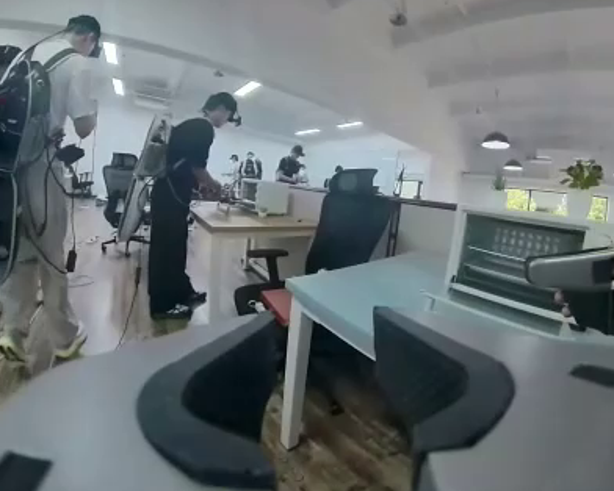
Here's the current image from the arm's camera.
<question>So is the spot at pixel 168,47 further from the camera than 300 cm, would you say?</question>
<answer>no</answer>
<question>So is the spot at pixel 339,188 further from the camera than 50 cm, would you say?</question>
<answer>yes</answer>
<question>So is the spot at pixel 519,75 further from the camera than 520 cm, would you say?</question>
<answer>no</answer>
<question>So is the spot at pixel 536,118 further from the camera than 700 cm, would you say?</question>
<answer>no</answer>
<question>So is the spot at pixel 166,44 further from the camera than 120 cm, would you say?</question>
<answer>yes</answer>
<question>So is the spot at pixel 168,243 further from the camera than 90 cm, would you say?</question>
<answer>yes</answer>
